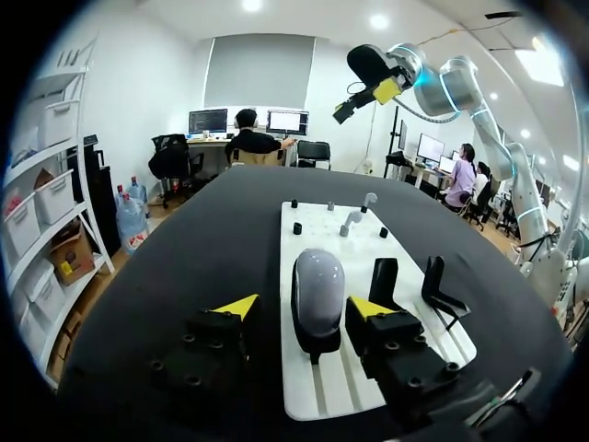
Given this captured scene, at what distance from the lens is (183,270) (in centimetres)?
16.6

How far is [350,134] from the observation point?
2.641m

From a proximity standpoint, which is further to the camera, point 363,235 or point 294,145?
point 294,145

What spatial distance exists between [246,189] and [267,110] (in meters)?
2.443

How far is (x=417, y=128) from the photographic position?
2.418 metres

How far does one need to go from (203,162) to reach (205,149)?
19.4cm

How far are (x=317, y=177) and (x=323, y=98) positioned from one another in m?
2.496

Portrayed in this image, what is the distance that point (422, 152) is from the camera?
88.61 inches

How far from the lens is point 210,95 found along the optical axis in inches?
86.03

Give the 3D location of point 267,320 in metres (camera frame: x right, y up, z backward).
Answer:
(-0.028, -0.074, -0.134)

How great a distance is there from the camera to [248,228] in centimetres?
25.2

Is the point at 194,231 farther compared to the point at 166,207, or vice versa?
the point at 166,207

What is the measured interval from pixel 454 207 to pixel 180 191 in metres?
3.179

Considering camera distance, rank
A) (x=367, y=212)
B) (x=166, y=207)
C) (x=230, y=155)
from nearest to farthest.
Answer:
(x=367, y=212), (x=230, y=155), (x=166, y=207)

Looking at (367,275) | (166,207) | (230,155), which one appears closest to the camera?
(367,275)

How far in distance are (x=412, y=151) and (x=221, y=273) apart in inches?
127.90

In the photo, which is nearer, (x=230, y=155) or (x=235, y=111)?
(x=230, y=155)

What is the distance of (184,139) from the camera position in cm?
155.8

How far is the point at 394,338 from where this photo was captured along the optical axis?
0.064 metres

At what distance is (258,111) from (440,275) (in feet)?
9.566

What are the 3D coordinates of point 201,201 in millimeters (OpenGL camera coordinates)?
(-186, 43, -317)

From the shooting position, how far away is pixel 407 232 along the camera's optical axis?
29.3 centimetres

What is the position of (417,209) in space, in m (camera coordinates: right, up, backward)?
(0.273, 0.036, -0.407)
